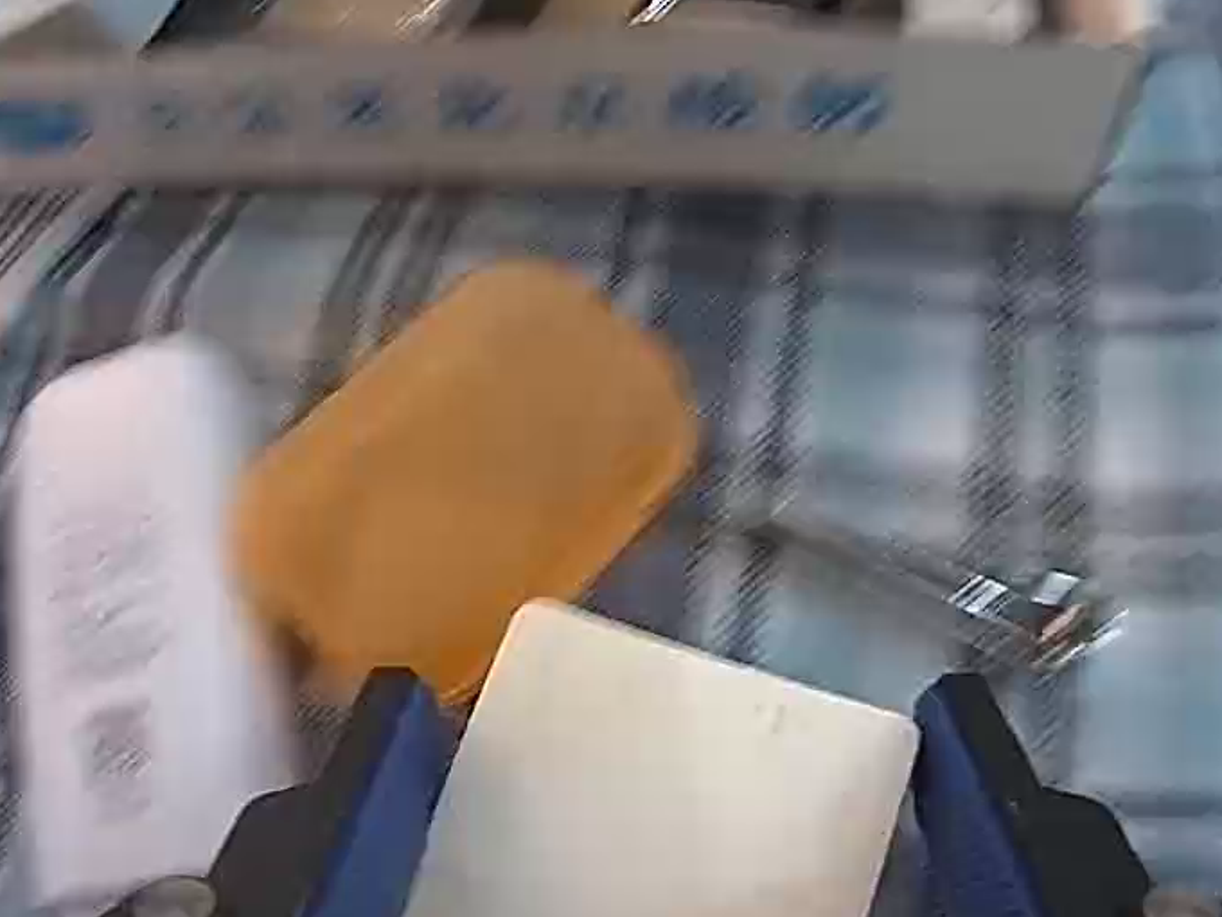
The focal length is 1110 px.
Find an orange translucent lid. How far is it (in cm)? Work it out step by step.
Pixel: (504, 446)
Endpoints: (299, 635), (639, 326)
Size in the image = sqrt((639 - 299)**2 + (635 - 326)**2) = 459 px
Physical size ~ 6.0 cm
Depth = focal length * physical size / size in the image = 1110 * 6.0 / 459 = 14.5 cm
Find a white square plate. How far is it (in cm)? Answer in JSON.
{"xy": [653, 860], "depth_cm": 11.0}
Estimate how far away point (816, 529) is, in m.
0.15
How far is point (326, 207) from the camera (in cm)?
18.7
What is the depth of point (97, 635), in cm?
13.4
